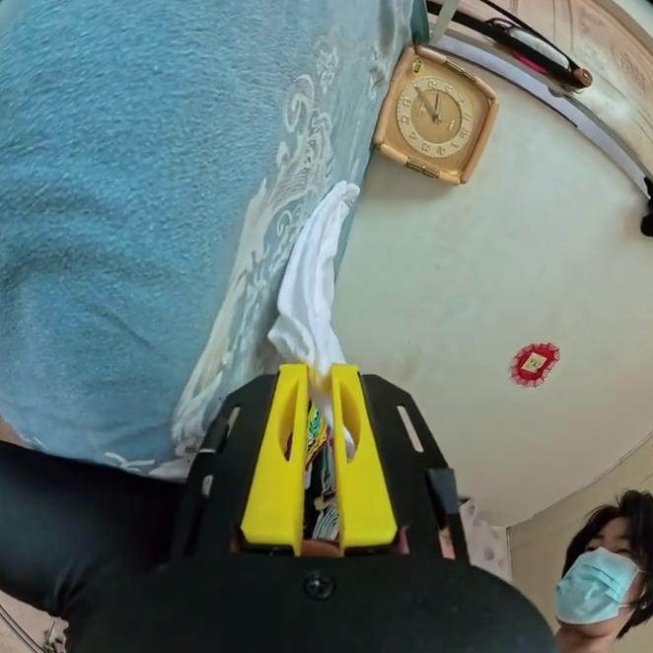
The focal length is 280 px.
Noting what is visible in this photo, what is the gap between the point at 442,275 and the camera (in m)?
1.409

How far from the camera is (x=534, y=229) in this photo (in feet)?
3.817

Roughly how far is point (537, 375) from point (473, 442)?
2.700 feet

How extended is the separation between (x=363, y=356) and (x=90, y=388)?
1706mm

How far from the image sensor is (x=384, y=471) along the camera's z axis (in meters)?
0.071

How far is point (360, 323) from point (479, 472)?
2033mm

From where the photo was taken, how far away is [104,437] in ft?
0.455

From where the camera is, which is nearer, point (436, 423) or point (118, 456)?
point (118, 456)

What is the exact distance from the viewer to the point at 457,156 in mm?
1029

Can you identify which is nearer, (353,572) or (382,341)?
(353,572)

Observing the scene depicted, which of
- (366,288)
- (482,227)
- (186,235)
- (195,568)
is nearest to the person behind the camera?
(195,568)

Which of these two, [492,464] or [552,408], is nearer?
[552,408]

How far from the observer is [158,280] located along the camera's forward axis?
0.105 metres

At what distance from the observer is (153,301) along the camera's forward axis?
0.108m

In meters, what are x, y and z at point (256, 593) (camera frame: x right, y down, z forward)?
(-0.013, 0.051, 0.036)

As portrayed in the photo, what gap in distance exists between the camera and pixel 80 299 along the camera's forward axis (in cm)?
8.8

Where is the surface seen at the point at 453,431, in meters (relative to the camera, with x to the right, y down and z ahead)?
(1.042, 0.813, 2.000)

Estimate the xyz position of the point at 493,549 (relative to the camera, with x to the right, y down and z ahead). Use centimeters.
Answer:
(190.8, 234.0, 204.8)

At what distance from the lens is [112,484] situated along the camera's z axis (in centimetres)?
18.1

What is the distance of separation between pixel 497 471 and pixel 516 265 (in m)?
2.043

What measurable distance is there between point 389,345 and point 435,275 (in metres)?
0.517

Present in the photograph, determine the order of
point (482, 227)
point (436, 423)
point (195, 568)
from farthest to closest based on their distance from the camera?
1. point (436, 423)
2. point (482, 227)
3. point (195, 568)

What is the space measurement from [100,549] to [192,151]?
10.72 inches
